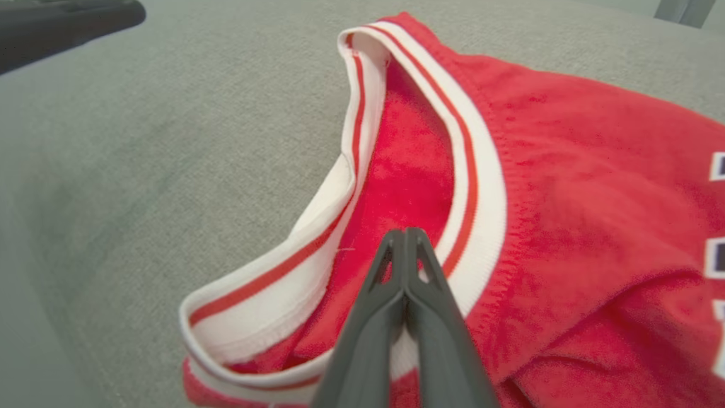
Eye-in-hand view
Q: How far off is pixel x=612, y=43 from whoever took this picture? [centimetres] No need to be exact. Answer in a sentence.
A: As far as I can tell, pixel x=612, y=43 is 23 centimeters from the camera.
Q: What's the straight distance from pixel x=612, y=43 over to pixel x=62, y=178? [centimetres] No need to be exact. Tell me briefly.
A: The distance from pixel x=612, y=43 to pixel x=62, y=178 is 38 centimeters.
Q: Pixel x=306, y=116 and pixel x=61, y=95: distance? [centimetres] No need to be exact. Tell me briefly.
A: Straight-line distance, pixel x=306, y=116 to pixel x=61, y=95: 23 centimeters.
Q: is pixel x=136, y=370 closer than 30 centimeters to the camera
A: yes
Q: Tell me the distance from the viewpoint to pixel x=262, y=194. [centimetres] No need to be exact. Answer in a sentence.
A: In this image, the depth of pixel x=262, y=194 is roughly 19 centimeters.
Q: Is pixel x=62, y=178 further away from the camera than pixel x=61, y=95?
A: no
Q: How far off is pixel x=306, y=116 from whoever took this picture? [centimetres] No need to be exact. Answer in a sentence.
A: From the viewpoint of this photo, pixel x=306, y=116 is 23 centimeters away.
